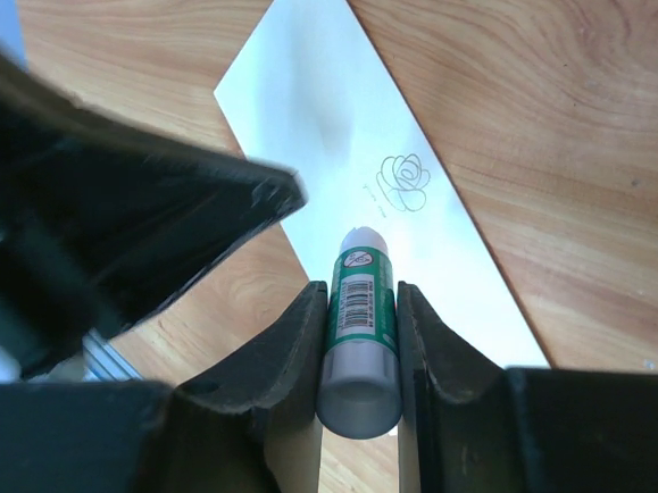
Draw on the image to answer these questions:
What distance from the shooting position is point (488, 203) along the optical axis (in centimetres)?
18.9

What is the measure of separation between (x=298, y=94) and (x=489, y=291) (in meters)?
0.13

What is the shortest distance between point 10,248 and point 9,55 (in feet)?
0.19

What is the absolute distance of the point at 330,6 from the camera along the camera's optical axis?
21.7 centimetres

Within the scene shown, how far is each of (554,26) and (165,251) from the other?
151 mm

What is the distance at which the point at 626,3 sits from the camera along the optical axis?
13.9 centimetres

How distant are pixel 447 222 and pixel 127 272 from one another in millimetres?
125

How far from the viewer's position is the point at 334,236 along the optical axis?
0.839ft

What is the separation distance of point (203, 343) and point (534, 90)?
0.31 metres

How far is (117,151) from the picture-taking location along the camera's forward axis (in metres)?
0.14

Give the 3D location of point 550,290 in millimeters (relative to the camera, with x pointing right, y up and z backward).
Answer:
(85, -17, -181)

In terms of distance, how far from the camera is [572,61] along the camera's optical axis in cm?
15.4

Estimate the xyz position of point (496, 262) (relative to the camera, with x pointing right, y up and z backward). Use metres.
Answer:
(0.068, -0.007, -0.195)

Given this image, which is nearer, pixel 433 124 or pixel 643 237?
pixel 643 237

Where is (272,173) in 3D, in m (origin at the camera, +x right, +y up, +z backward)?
(-0.021, 0.027, -0.181)

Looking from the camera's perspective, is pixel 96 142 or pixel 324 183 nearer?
pixel 96 142

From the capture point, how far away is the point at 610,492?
0.093 ft

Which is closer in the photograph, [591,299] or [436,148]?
[591,299]

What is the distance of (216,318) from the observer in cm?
36.6

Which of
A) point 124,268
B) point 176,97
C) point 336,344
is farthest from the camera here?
point 176,97

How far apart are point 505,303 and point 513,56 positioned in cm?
9.6

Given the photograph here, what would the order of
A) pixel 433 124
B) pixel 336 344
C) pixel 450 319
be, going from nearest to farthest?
1. pixel 336 344
2. pixel 433 124
3. pixel 450 319

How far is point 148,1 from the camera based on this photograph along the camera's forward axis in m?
0.31
